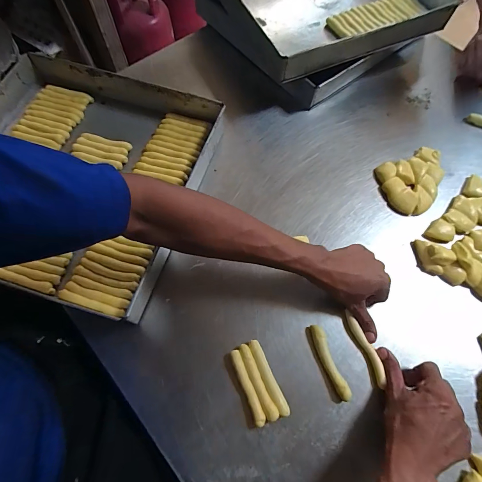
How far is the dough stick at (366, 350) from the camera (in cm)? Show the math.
Edges: (347, 311), (383, 389)
Physical size: about 12.6 cm
Size in pixels = sqrt((383 - 347)^2 + (389 - 311)^2) = 86 px
Focal length: about 300 px
Distance = focal length * physical size / size in pixels = 300 * 12.6 / 86 = 44.0 cm
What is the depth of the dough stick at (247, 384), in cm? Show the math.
Edges: (233, 350), (262, 426)
Physical size: about 11.2 cm
Size in pixels = sqrt((262 - 233)^2 + (426 - 350)^2) = 81 px
Distance = focal length * physical size / size in pixels = 300 * 11.2 / 81 = 41.5 cm
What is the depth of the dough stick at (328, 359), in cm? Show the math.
Edges: (312, 325), (347, 401)
Physical size: about 11.9 cm
Size in pixels = sqrt((347 - 312)^2 + (401 - 325)^2) = 84 px
Distance = focal length * physical size / size in pixels = 300 * 11.9 / 84 = 42.5 cm
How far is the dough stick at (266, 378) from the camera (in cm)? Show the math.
Edges: (251, 340), (286, 416)
Physical size: about 11.8 cm
Size in pixels = sqrt((286 - 251)^2 + (416 - 340)^2) = 84 px
Distance = focal length * physical size / size in pixels = 300 * 11.8 / 84 = 42.1 cm
